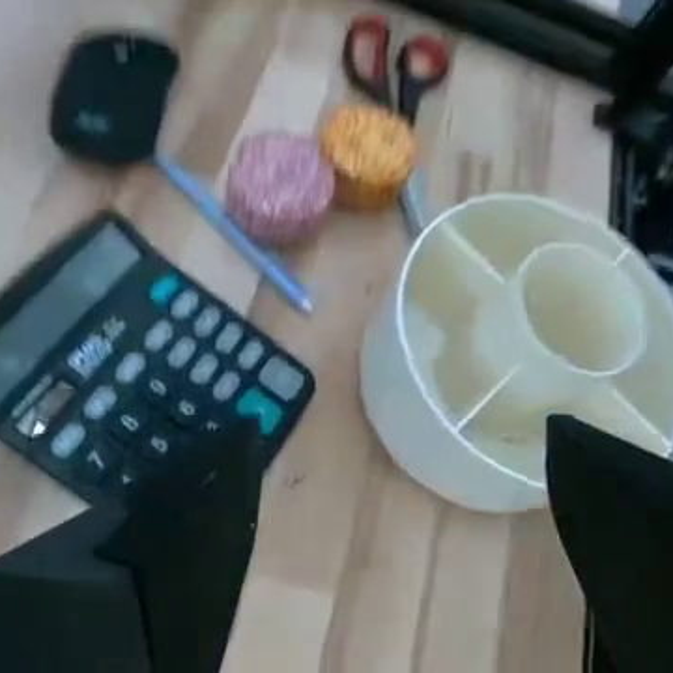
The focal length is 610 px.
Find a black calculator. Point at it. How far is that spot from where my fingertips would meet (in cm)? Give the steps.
Where the fingertips would meet: at (407, 447), depth ≈ 11.0 cm
Black calculator: at (124, 356), depth ≈ 29.4 cm
Forward = object depth - fingertip depth = 29.4 - 11.0 = 18.4 cm
Right of the fingertips ≈ -12.1 cm
Down from the fingertips ≈ -1.2 cm
Distance = √(forward² + right² + down²) = √(18.4² + (-12.1)² + (-1.2)²) = 22.1 cm
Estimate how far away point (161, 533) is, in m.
0.064
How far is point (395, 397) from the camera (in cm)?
29.8
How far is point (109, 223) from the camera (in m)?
0.310
